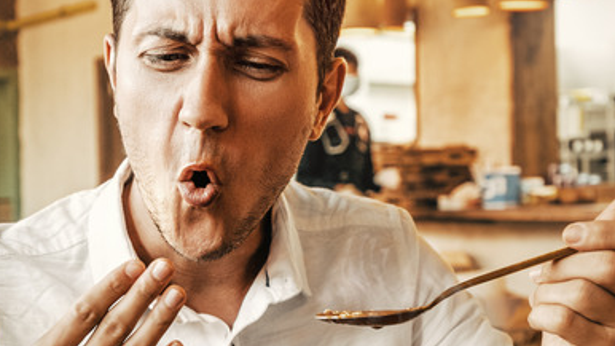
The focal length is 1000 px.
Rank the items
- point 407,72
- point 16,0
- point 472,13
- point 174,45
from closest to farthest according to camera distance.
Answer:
point 174,45 → point 472,13 → point 407,72 → point 16,0

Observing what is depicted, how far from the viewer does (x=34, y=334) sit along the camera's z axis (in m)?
1.22

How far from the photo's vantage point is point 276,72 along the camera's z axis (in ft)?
3.76

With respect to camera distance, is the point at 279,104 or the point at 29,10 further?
the point at 29,10

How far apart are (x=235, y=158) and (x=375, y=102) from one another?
6471 millimetres

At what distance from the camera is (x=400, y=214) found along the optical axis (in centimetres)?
151

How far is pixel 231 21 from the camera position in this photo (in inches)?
44.1

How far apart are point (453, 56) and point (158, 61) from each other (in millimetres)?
5585

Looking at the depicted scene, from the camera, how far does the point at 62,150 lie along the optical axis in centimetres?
817

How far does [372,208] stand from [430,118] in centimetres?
526

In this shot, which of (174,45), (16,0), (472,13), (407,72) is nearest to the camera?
(174,45)

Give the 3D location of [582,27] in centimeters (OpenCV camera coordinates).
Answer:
(194, -102, 717)

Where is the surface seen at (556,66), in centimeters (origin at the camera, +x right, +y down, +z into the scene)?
(158, -68, 642)

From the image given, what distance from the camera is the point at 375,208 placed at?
150cm

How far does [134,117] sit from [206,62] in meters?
0.10

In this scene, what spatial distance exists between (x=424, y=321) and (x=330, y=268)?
15 cm

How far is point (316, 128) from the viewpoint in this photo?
1314 mm

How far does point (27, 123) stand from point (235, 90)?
7.85 meters

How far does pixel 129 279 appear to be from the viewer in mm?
855

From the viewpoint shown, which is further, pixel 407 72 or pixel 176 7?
pixel 407 72

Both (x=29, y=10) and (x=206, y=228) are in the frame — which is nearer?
(x=206, y=228)

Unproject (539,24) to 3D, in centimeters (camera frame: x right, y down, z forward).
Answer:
(145, -93, 634)

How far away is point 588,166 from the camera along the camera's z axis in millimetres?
6769
